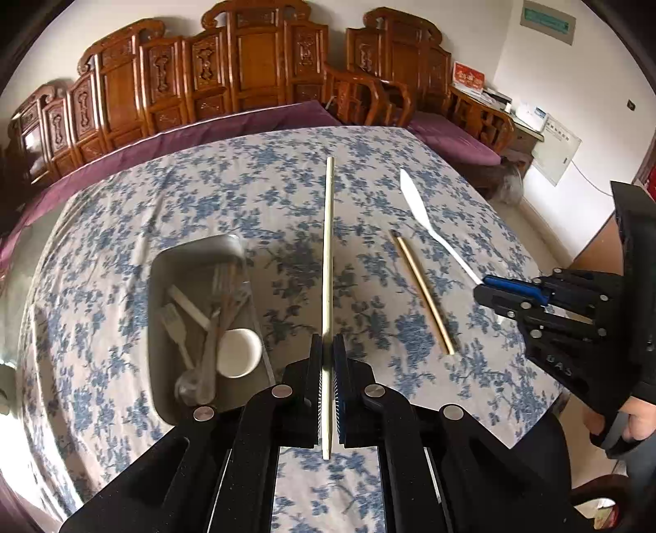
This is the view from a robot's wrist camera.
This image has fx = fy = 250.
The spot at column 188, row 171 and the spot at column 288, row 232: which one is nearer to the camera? spot at column 288, row 232
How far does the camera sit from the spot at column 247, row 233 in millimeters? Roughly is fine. 365
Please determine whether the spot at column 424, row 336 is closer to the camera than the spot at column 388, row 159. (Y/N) Y
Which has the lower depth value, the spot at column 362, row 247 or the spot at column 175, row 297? spot at column 175, row 297
